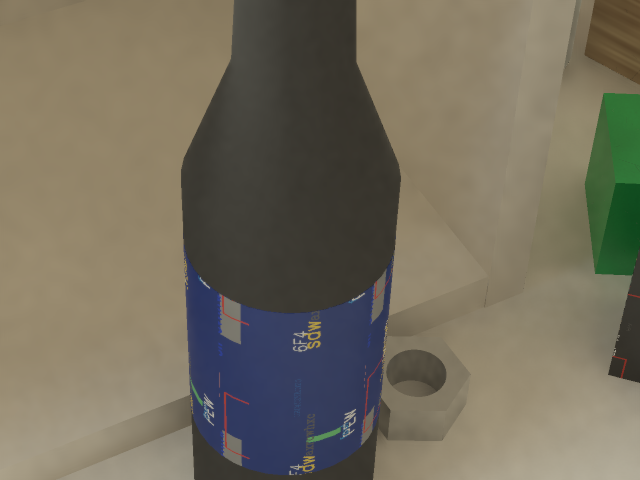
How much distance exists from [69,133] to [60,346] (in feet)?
0.350

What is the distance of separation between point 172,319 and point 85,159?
0.088 metres

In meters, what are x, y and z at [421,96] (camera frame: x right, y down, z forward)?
(0.036, -0.051, 0.585)

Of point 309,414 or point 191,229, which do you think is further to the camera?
point 309,414

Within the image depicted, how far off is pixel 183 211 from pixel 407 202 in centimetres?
17.9

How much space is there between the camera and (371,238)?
0.433 meters

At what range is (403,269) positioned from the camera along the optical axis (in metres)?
0.586

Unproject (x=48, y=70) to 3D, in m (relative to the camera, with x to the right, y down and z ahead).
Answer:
(-0.109, -0.068, 0.654)

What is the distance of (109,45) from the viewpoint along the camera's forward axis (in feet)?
2.185

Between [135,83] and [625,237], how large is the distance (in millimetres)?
203

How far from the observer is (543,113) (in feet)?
1.754

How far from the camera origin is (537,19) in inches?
19.71

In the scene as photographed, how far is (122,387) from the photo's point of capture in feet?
1.789

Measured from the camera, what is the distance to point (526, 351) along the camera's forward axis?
58.3 cm

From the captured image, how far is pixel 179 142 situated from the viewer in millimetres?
628

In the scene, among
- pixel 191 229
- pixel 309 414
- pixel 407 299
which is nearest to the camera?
pixel 191 229

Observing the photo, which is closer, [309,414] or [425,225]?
[309,414]

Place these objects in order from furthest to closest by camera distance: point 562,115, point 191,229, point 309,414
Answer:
point 562,115 > point 309,414 > point 191,229

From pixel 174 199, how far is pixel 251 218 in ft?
0.622

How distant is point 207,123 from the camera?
1.398 feet

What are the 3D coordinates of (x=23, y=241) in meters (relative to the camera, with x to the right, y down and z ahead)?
(-0.107, 0.001, 0.590)

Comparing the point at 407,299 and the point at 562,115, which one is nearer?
the point at 407,299

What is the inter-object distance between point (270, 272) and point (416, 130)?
0.599ft
